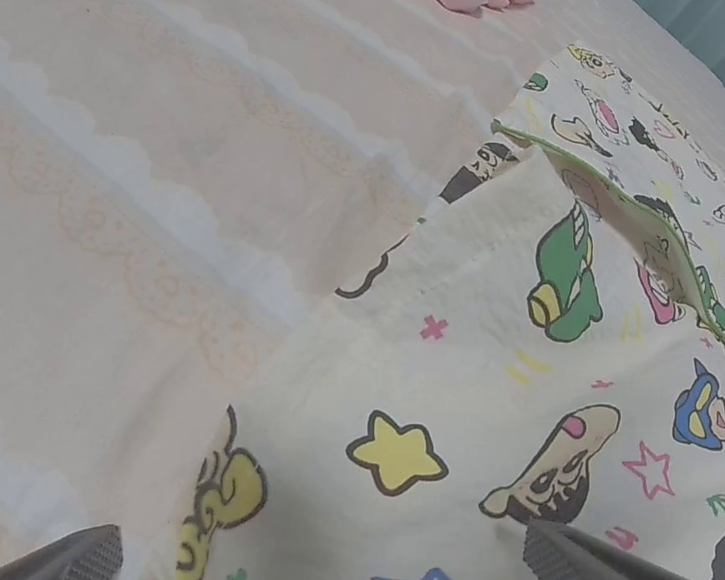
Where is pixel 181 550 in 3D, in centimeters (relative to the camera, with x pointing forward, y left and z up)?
(7.8, 3.8, -5.6)

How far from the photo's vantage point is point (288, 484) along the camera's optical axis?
9.2 cm

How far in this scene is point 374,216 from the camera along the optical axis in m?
0.142

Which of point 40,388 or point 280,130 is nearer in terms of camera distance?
point 40,388

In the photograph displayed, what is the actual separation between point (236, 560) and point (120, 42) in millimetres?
185

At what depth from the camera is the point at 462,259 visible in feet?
0.366

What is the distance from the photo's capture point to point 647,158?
27.7 centimetres

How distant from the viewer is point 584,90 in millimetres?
285

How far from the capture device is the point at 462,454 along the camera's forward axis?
0.363 feet

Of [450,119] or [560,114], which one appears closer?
[450,119]

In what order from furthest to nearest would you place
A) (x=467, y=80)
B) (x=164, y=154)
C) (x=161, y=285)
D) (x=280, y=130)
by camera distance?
(x=467, y=80) > (x=280, y=130) > (x=164, y=154) > (x=161, y=285)

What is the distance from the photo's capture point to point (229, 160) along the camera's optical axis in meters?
0.133

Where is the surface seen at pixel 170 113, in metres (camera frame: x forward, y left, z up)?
(0.135, 0.064, 0.062)

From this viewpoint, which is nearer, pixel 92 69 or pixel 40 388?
pixel 40 388

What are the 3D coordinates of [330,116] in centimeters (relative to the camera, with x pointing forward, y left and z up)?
(16.3, 1.2, 6.8)

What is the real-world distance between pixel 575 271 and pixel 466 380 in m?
0.048

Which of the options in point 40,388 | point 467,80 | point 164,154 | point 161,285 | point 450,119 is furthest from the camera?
point 467,80

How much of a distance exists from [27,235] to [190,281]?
4.8 cm

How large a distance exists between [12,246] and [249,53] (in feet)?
0.407

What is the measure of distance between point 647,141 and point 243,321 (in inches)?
13.01

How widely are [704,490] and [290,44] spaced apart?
26.1 cm

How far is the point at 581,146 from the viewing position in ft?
0.706

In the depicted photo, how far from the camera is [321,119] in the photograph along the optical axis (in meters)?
0.160
